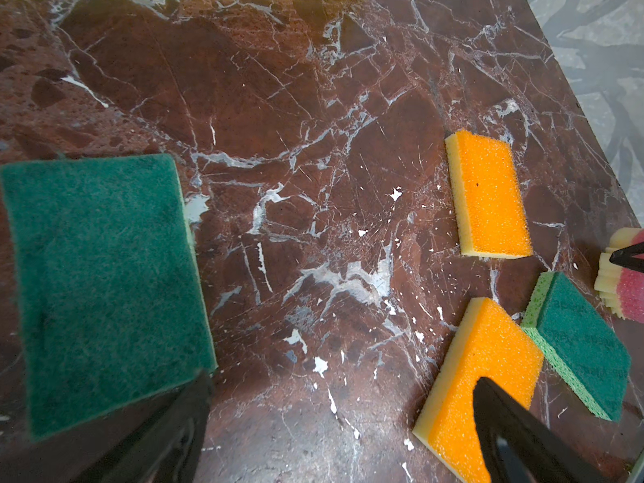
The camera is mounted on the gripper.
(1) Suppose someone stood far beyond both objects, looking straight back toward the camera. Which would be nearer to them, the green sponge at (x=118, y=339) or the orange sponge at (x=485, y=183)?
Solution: the orange sponge
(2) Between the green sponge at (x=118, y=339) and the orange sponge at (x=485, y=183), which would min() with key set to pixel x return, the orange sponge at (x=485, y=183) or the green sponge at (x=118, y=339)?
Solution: the green sponge
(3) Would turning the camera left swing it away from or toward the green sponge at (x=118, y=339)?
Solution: toward
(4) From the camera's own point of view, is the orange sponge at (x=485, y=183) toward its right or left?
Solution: right
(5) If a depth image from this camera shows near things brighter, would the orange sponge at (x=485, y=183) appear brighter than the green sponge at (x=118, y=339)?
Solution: no
